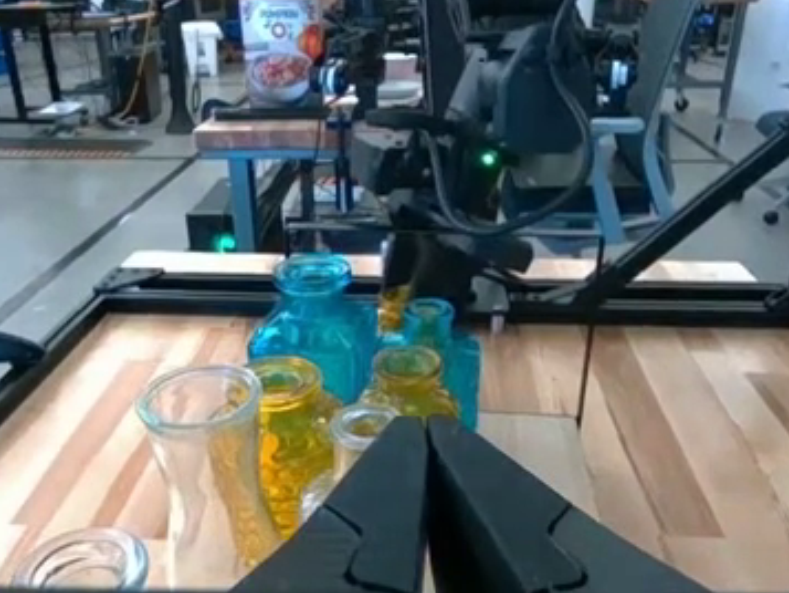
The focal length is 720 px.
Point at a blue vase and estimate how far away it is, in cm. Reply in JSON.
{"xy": [312, 328], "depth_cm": 42.2}
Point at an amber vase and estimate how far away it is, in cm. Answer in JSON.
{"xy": [299, 406], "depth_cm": 36.0}
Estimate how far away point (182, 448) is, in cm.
27.0
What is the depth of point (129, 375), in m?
0.66
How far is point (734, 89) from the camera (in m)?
4.97
